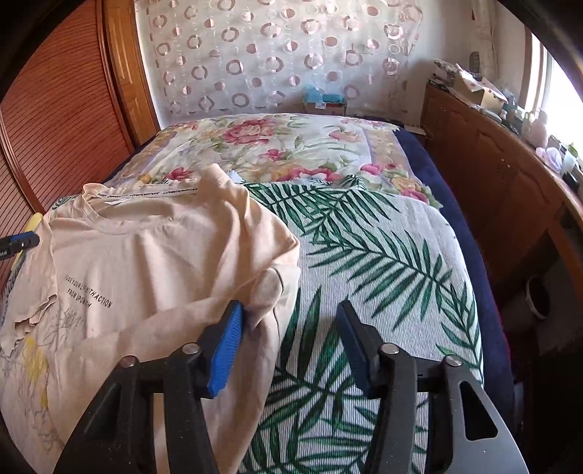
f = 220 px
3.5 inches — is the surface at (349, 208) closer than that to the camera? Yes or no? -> No.
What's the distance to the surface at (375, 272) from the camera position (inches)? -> About 5.0 inches.
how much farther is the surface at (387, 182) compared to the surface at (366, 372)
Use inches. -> About 22.2 inches.
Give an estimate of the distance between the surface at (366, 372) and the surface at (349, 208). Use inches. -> About 4.8 inches.
